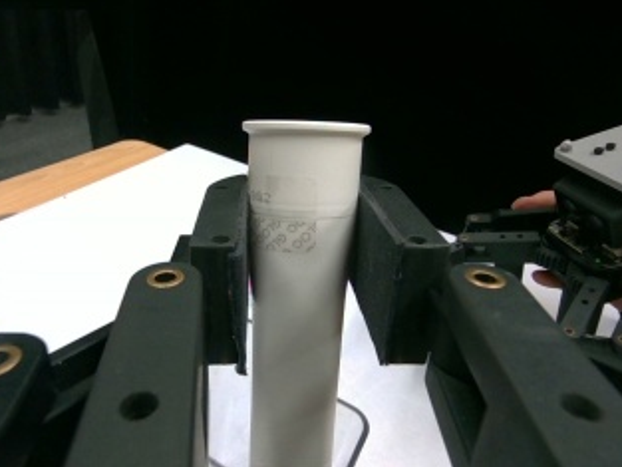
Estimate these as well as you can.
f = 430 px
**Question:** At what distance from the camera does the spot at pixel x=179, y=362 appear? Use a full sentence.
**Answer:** The photo places the spot at pixel x=179, y=362 at a depth of 55 millimeters.

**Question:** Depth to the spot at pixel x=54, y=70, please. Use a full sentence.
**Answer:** In this image, the depth of the spot at pixel x=54, y=70 is roughly 2208 millimeters.

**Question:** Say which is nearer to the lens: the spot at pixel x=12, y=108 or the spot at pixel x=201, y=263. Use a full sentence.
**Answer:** Comparing the spot at pixel x=12, y=108 and the spot at pixel x=201, y=263, the smaller distance from the camera belongs to the spot at pixel x=201, y=263.

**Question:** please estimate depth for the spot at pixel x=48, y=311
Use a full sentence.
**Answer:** From the viewpoint of this photo, the spot at pixel x=48, y=311 is 277 millimeters away.

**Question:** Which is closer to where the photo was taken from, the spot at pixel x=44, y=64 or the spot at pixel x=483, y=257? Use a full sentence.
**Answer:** The nearer to the camera, of the spot at pixel x=44, y=64 and the spot at pixel x=483, y=257, is the spot at pixel x=483, y=257.

